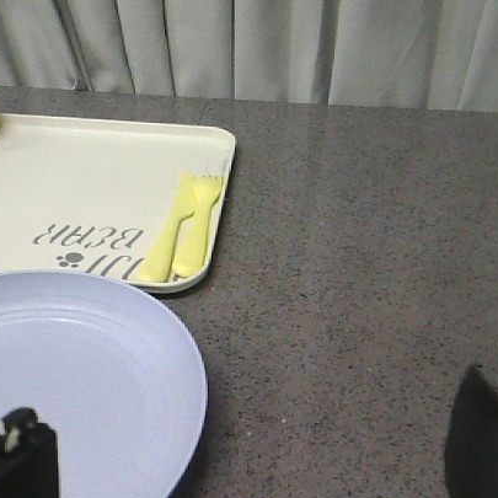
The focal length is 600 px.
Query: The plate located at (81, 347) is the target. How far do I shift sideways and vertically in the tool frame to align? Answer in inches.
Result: Left by 4.1 inches, down by 4.2 inches.
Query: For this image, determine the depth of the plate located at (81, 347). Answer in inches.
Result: About 15.4 inches.
